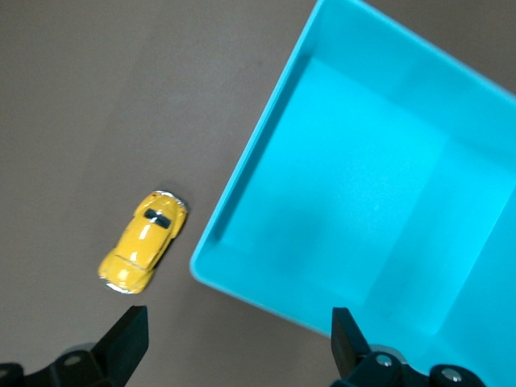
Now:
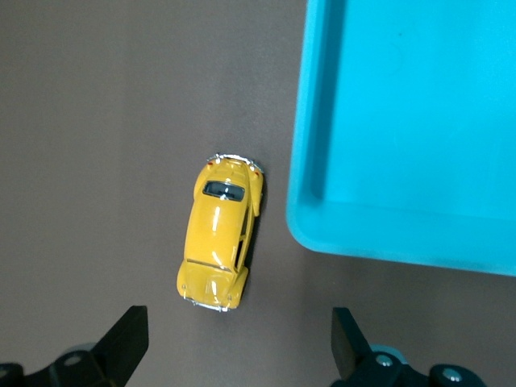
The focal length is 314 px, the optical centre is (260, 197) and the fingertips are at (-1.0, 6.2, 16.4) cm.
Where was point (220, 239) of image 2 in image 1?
[143, 248]
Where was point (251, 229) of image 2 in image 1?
[166, 246]
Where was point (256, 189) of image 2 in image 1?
[179, 222]
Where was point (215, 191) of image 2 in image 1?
[150, 216]
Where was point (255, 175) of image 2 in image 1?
[181, 213]
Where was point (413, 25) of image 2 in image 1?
[307, 158]
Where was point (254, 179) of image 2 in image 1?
[180, 215]
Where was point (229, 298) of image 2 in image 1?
[135, 287]
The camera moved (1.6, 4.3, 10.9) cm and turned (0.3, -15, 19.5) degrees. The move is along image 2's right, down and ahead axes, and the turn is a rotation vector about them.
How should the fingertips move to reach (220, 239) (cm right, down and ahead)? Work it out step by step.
Match in image 1: (143, 248)
Lens distortion: small
Corrected for the turn = (143, 248) rotated by (-0.3, 15, -19.5) degrees = (251, 268)
Disparity in x = 251 − 220 = 31 px
Pixels from centre = 251 − 260 = -9 px
Depth = (focal length × move right − pixels from centre × move ahead) ÷ disparity = (314 × 1.6 − (-9) × 10.9) ÷ 31 = (502.4 − (-98.1)) ÷ 31 = 600.5 ÷ 31 = 19.4 cm
Right of the camera = (x − centre x) × depth ÷ focal length = (220 − 260) × 19.4 ÷ 314 = -2.5 cm
Down from the camera = (y − centre y) × depth ÷ focal length = (239 − 197) × 19.4 ÷ 314 = 2.6 cm
From the fingertips = (right, down, depth) − fingertips = (-2.5, 2.6, 19.4) − (-1.0, 6.2, 16.4) = (-1.5, -3.6, 3.0) cm
Between the fingers? no
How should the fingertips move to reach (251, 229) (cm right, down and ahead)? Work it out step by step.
Match in image 1: (166, 246)
Lens distortion: small
Corrected for the turn = (166, 246) rotated by (-0.3, 15, -19.5) degrees = (270, 260)
Disparity in y = 260 − 229 = 31 px
Pixels from centre = 260 − 197 = 63 px
Depth = (focal length × move down − pixels from centre × move ahead) ÷ disparity = (314 × 4.3 − 63 × 10.9) ÷ 31 = (1350.2 − 686.7) ÷ 31 = 663.5 ÷ 31 = 21.4 cm
Right of the camera = (x − centre x) × depth ÷ focal length = (251 − 260) × 21.4 ÷ 314 = -0.6 cm
Down from the camera = (y − centre y) × depth ÷ focal length = (229 − 197) × 21.4 ÷ 314 = 2.2 cm
From the fingertips = (right, down, depth) − fingertips = (-0.6, 2.2, 21.4) − (-1.0, 6.2, 16.4) = (0.4, -4.0, 5.0) cm
Between the fingers? no
